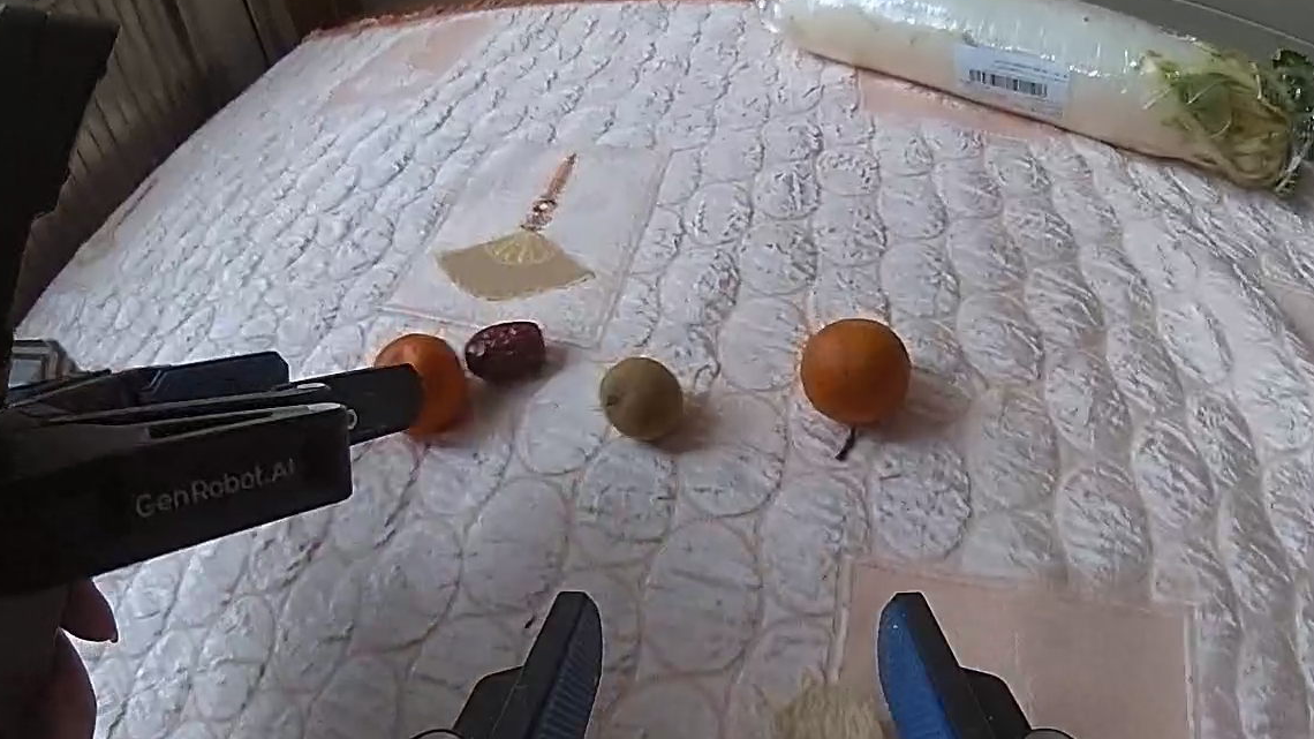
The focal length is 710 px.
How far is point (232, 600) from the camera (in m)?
0.191
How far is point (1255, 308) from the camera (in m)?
0.226
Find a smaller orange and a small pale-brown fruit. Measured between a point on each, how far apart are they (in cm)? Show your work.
Smaller orange: pixel (444, 381), depth ≈ 21.6 cm
Small pale-brown fruit: pixel (642, 401), depth ≈ 20.7 cm
Difference in the image plane ≈ 6.7 cm
Depth difference = 21.6 - 20.7 = 0.9 cm
Straight-line distance = √(difference in the image plane² + depth difference²) = √(6.7² + 0.9²) = 6.8 cm
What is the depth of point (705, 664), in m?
0.176
